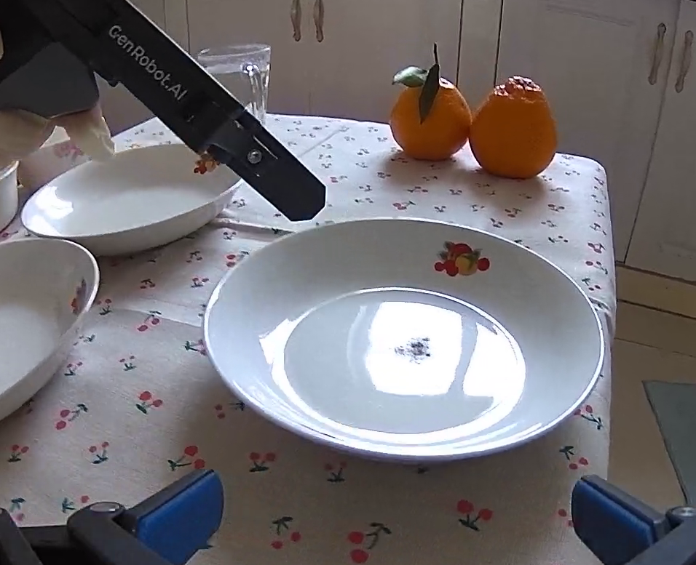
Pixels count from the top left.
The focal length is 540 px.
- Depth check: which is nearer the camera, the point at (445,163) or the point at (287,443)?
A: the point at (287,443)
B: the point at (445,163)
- A: the point at (287,443)
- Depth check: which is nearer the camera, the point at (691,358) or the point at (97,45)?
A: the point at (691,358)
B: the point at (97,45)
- B: the point at (97,45)
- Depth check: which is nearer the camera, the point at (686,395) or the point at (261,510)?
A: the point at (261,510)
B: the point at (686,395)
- A: the point at (261,510)
